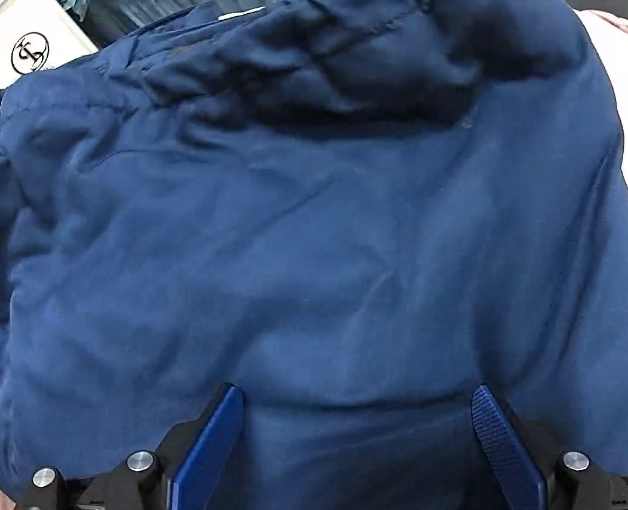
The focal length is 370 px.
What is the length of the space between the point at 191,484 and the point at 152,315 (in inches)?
3.42

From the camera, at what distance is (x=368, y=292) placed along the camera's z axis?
12.9 centimetres

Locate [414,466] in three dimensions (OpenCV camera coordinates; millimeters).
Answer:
(31, 68, 101)

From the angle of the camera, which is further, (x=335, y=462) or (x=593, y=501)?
(x=335, y=462)

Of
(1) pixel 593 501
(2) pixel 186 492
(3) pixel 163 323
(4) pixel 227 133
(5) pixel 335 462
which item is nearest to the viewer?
(1) pixel 593 501

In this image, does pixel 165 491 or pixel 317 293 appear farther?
pixel 317 293

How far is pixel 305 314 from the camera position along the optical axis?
129mm

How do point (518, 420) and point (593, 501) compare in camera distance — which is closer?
point (593, 501)

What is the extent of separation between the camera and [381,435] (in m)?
0.107

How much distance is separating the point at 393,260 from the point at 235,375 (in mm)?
72

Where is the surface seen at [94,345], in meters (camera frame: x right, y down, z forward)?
(-0.101, 0.038, 0.142)

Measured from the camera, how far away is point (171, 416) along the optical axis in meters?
0.127

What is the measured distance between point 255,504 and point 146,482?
57mm

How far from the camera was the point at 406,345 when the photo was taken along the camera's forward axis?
0.117 meters

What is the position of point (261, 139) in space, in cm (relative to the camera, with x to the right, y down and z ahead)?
(-2.8, -5.9, 18.2)

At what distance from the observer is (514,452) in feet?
0.226

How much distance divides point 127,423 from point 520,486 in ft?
0.471

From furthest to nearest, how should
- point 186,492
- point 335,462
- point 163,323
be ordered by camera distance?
point 163,323
point 335,462
point 186,492

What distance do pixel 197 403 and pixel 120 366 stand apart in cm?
4.2

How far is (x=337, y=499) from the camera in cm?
10.2

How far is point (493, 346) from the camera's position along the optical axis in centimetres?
11.0

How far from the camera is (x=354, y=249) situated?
13.8 cm
